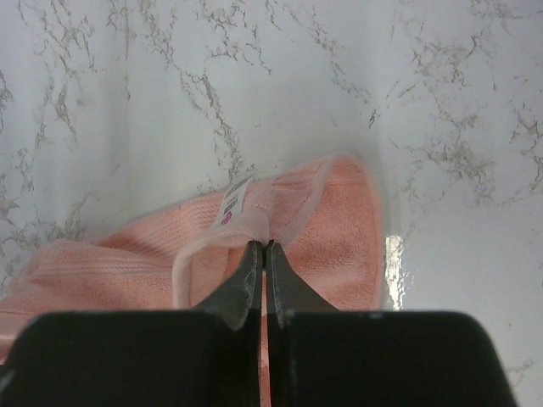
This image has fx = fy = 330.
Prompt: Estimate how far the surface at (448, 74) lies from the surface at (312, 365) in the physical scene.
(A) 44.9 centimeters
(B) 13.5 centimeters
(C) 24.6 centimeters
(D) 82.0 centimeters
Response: (C)

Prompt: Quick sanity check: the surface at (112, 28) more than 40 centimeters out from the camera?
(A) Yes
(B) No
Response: (B)

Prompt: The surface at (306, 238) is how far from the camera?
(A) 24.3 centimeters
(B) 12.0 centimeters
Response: (A)

